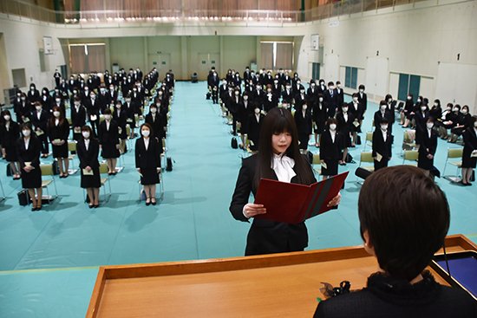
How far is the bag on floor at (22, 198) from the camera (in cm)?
843.0
